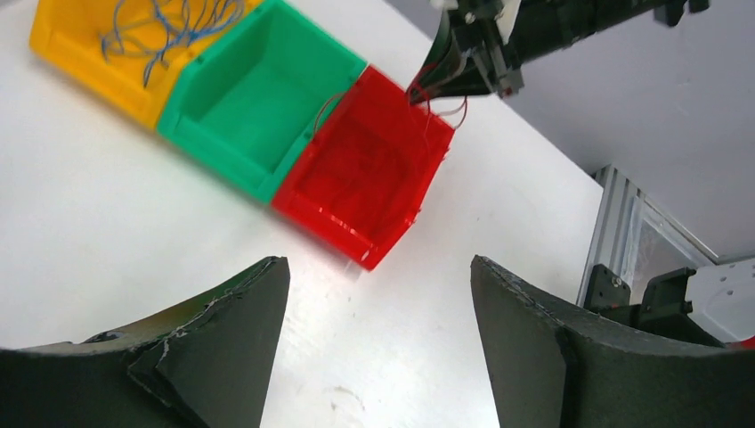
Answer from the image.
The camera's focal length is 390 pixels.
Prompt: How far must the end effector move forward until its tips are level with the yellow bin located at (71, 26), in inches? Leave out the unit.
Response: 10.2

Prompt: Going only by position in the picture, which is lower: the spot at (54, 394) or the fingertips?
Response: the spot at (54, 394)

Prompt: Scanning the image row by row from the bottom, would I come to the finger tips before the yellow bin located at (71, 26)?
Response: yes

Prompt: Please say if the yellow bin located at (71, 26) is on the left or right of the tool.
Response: left

